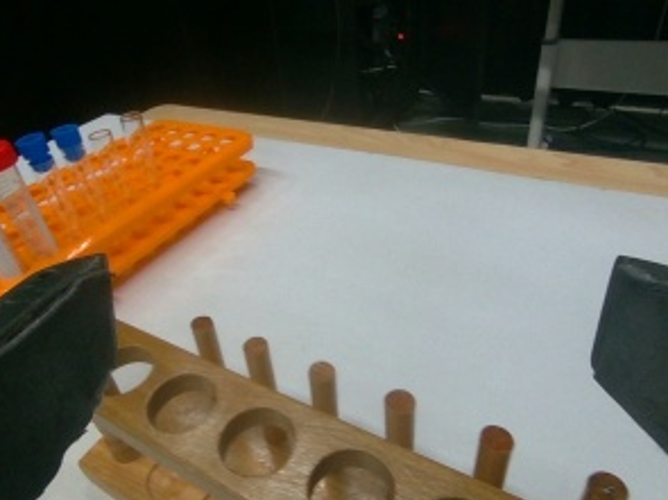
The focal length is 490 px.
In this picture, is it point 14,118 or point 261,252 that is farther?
point 14,118

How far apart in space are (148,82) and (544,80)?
1.24 meters

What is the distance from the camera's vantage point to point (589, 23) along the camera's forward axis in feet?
5.43

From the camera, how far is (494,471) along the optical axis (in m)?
0.15

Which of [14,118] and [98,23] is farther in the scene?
[98,23]

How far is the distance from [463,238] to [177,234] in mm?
221

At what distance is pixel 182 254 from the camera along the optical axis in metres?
0.37

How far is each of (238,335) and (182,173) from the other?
0.15m

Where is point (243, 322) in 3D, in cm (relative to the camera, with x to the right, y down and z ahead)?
(-5.7, 4.5, 30.5)

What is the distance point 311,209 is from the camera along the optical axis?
16.03 inches

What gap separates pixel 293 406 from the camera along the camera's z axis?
5.98 inches

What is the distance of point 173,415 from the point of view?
15.9 centimetres

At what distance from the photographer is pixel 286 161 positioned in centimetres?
48.0

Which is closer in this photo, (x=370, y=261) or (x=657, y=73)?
(x=370, y=261)

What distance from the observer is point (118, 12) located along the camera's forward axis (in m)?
1.35

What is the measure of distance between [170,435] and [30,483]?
88 millimetres

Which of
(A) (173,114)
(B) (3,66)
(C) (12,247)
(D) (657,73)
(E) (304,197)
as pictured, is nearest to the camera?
(C) (12,247)

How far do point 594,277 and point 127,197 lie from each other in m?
0.32

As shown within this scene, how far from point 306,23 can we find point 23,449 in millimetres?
1590

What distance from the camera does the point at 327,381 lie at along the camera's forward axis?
17.5 cm

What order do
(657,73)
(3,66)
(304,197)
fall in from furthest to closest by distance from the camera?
(657,73)
(3,66)
(304,197)

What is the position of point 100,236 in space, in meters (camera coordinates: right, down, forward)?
(-0.155, -0.009, 0.316)

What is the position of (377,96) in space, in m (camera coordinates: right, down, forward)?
(0.161, -0.590, 1.892)
